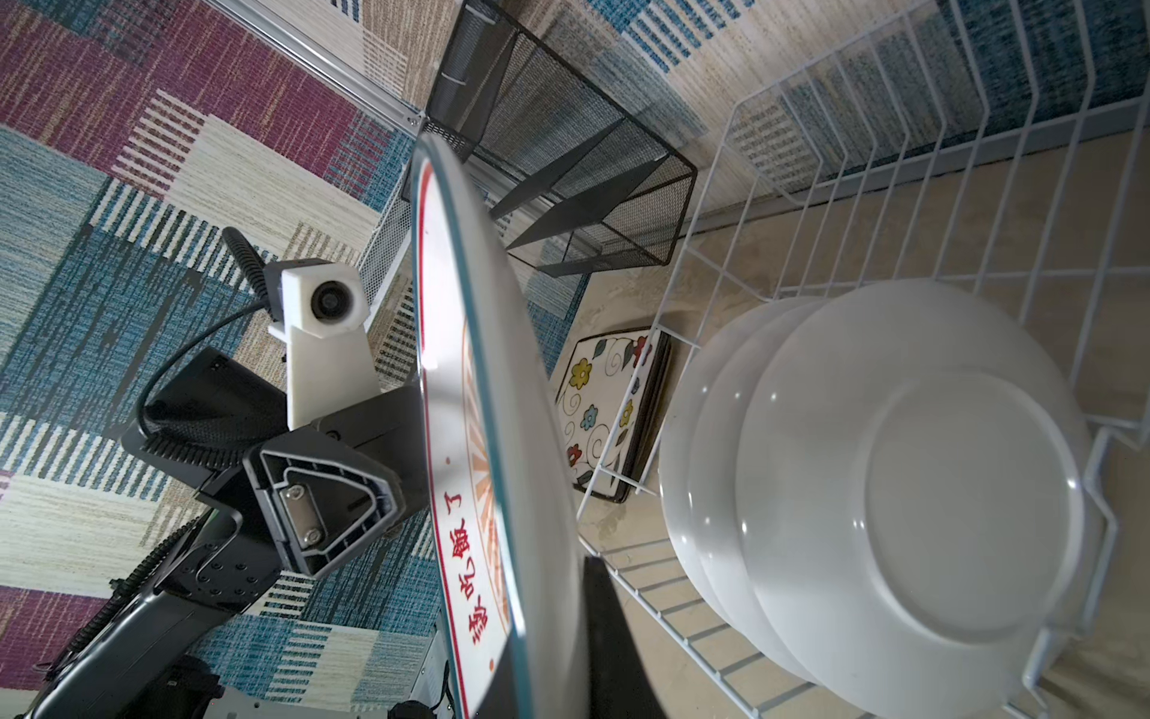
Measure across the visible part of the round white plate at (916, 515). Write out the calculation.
True size ≈ 19.0 cm
Opposite edges: (810, 672), (1014, 322)
Size in pixels = sqrt((1014 - 810)^2 + (672 - 322)^2) = 405 px
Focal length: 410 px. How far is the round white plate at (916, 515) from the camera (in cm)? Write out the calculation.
Distance = focal length * true size / size in pixels = 410 * 19.0 / 405 = 19.2 cm
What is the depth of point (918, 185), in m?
0.358
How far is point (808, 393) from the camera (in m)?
0.189
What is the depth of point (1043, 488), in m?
0.185
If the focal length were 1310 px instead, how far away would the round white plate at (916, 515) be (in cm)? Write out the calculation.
Distance = focal length * true size / size in pixels = 1310 * 19.0 / 405 = 61.5 cm
